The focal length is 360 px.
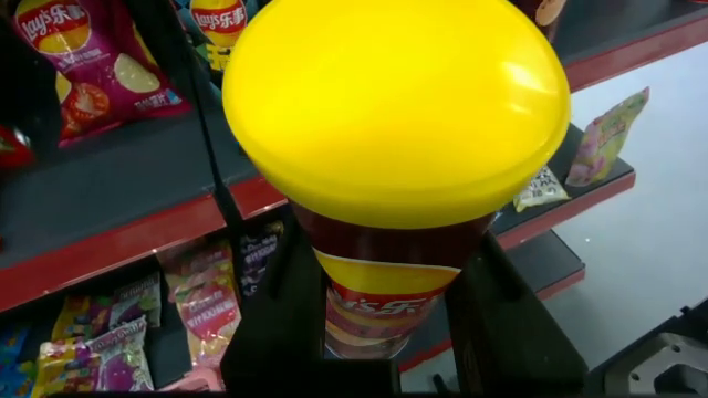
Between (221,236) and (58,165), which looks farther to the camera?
(221,236)

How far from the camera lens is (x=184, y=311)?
691 millimetres

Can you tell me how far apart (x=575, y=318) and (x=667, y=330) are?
3.072 ft

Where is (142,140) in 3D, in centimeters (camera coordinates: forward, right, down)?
(44.8, -26.8, -8.5)

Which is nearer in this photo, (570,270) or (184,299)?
(184,299)

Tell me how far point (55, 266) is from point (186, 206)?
0.138 m

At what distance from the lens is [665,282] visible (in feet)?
4.237

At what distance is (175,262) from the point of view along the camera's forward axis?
0.783 metres

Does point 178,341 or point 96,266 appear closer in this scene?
point 96,266

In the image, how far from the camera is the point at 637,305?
1.247 m

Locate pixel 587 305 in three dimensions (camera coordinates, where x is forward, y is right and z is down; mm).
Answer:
(1246, 816, 342)

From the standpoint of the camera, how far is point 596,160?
0.797m

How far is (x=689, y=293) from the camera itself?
1267 millimetres

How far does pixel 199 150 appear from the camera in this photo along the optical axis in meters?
0.422

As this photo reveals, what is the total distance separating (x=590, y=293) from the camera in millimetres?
1270

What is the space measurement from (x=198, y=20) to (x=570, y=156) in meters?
0.882

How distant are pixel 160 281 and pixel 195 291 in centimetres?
11.3
